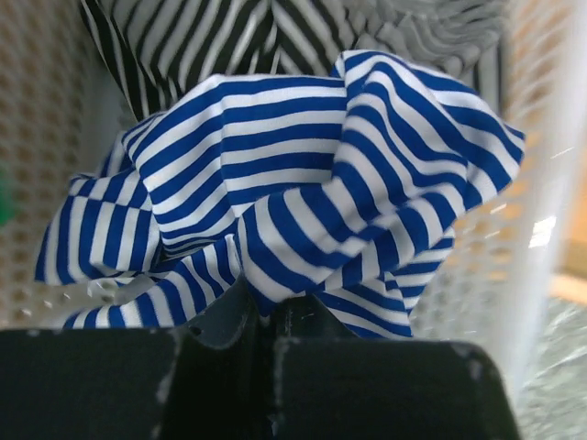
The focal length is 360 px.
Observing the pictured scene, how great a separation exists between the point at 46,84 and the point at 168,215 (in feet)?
0.398

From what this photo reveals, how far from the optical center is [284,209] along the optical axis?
0.096m

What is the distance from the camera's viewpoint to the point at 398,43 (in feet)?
0.557

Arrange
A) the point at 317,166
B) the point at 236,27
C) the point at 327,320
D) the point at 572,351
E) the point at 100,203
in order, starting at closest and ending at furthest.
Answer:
the point at 327,320 < the point at 317,166 < the point at 100,203 < the point at 236,27 < the point at 572,351

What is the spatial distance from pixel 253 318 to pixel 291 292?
19 millimetres

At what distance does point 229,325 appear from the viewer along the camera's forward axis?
0.078m

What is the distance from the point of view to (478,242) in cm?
17.4

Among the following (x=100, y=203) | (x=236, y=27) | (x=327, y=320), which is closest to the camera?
(x=327, y=320)

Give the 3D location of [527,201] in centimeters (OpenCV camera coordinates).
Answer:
(10.2, -0.9, 15.4)

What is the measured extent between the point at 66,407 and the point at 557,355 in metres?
0.353

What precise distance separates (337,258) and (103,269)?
0.097 m

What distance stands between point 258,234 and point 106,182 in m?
0.085

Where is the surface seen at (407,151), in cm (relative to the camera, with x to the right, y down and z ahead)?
(3.5, -2.1, 10.9)

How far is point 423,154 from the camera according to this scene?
0.110 meters

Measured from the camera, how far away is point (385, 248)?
10.4cm

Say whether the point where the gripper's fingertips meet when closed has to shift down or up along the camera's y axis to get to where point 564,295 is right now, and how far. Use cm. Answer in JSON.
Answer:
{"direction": "down", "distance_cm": 2.7}

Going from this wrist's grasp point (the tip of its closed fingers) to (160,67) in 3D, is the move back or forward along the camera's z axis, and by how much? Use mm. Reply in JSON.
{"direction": "forward", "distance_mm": 25}

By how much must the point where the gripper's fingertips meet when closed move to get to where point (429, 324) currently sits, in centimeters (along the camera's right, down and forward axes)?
(8.1, 3.8, 4.7)

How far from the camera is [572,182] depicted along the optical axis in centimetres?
15.1

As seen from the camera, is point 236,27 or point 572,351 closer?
point 236,27

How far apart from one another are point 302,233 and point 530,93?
0.132 m

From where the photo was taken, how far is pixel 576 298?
0.715 feet

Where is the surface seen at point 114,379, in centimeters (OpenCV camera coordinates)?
(-1.5, 1.4, 3.1)

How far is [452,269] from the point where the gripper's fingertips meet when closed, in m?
0.097

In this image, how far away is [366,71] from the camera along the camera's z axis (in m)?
0.116

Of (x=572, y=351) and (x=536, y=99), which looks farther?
(x=572, y=351)

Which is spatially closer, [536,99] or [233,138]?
[233,138]
